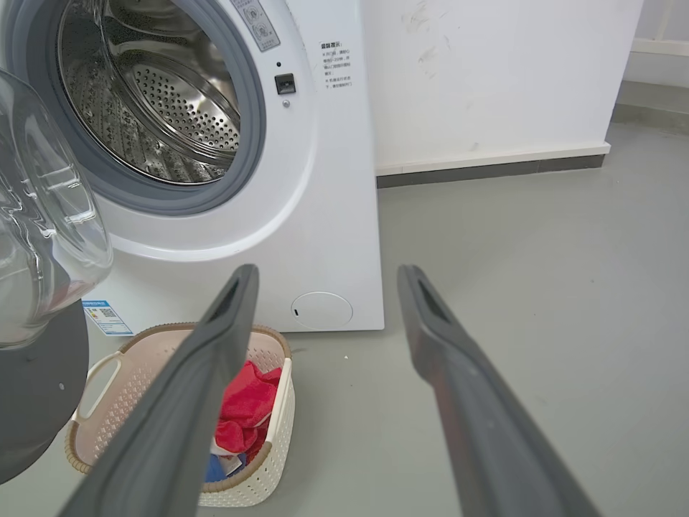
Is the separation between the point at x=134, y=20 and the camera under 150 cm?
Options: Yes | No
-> Yes
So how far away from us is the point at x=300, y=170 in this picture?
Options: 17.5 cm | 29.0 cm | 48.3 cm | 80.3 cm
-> 48.3 cm
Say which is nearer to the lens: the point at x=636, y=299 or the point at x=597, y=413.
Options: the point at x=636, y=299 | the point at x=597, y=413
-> the point at x=597, y=413
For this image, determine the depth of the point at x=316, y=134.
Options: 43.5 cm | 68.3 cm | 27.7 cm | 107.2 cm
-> 43.5 cm
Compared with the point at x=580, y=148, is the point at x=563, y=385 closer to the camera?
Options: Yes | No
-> Yes
